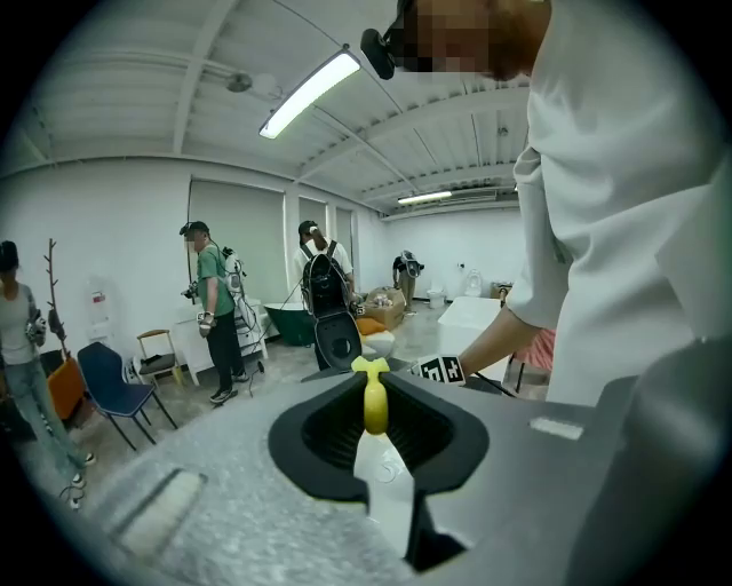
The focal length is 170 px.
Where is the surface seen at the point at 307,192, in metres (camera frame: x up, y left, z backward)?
(1.903, 1.226, -3.048)

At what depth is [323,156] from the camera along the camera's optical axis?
7.237 feet

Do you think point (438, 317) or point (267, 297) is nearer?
point (267, 297)

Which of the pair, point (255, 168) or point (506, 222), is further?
point (506, 222)

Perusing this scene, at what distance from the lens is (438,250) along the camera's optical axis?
446.6 centimetres

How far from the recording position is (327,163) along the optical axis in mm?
2228

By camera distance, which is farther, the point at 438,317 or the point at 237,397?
the point at 438,317

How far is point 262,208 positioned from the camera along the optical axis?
2493mm

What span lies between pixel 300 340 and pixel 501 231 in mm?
4955

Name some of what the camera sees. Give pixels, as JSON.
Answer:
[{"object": "brush", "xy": [374, 394]}]

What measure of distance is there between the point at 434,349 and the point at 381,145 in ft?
10.07

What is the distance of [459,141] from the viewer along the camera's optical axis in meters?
1.84

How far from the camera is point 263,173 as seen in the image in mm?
2305

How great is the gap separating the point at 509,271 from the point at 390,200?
3598 mm

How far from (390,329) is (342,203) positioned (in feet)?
10.00

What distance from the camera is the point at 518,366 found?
1610 mm

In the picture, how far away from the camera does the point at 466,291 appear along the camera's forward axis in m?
4.12

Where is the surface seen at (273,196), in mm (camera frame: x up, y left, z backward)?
(1647, 1689, -2621)
